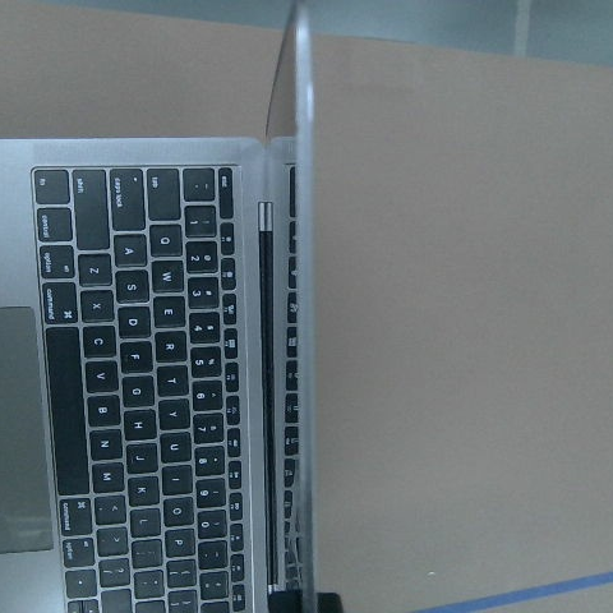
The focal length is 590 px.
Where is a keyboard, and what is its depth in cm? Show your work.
Pixel: (138, 243)
Endpoints: (49, 393), (241, 386)
Size in the image = √((241 - 49)² + (393 - 386)²) = 192 px
Actual size ≈ 10.0 cm
Depth = focal length · actual size / size in the image = 590 · 10.0 / 192 = 30.7 cm
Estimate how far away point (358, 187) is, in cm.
37.8
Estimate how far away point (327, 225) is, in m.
0.376
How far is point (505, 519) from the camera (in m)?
0.446
